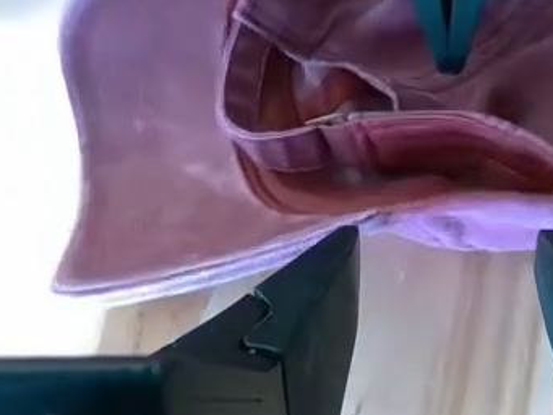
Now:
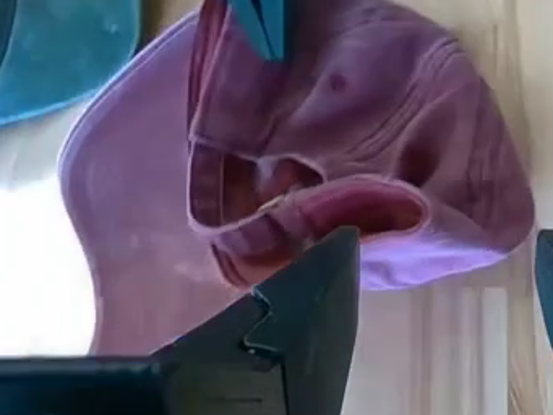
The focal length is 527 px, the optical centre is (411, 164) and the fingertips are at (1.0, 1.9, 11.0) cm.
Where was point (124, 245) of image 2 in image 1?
[125, 125]
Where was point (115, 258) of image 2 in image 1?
[113, 138]
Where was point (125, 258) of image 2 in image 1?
[126, 141]
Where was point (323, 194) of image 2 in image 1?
[402, 122]
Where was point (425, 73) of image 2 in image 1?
[529, 7]
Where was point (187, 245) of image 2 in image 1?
[205, 144]
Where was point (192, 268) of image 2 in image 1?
[208, 172]
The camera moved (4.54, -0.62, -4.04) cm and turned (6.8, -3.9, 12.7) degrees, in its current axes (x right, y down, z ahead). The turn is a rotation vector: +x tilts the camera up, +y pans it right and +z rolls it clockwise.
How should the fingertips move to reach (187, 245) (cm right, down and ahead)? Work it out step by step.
Match in image 1: (205, 144)
Lens distortion: small
With the camera's turn undone = (205, 144) rotated by (-6.8, 3.9, -12.7) degrees = (251, 247)
Shift in x = 251 − 187 = 64 px
Pixels from centre = 251 − 411 = -160 px
Depth = (focal length × move right − pixels from centre × move ahead) / shift = (527 × 4.54 − (-160) × (-4.04)) / 64 = (2392.58 − 646.4) / 64 = 1746.18 / 64 = 27.3 cm
Right of the camera = (x − centre x) × depth / focal length = (187 − 411) × 27.3 / 527 = -11.6 cm
Down from the camera = (y − centre y) × depth / focal length = (245 − 164) × 27.3 / 527 = 4.2 cm
Offset = (right, down, depth) − fingertips = (-11.6, 4.2, 27.3) − (1.0, 1.9, 11.0) = (-12.6, 2.3, 16.3) cm
Between the fingers? no
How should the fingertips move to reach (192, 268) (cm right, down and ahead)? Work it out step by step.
Match in image 1: (208, 172)
Lens distortion: small
With the camera's turn undone = (208, 172) rotated by (-6.8, 3.9, -12.7) degrees = (259, 274)
Shift in x = 259 − 192 = 67 px
Pixels from centre = 259 − 411 = -152 px
Depth = (focal length × move right − pixels from centre × move ahead) / shift = (527 × 4.54 − (-152) × (-4.04)) / 67 = (2392.58 − 614.08) / 67 = 1778.5 / 67 = 26.5 cm
Right of the camera = (x − centre x) × depth / focal length = (192 − 411) × 26.5 / 527 = -11.0 cm
Down from the camera = (y − centre y) × depth / focal length = (268 − 164) × 26.5 / 527 = 5.2 cm
Offset = (right, down, depth) − fingertips = (-11.0, 5.2, 26.5) − (1.0, 1.9, 11.0) = (-12.0, 3.3, 15.5) cm
Between the fingers? no
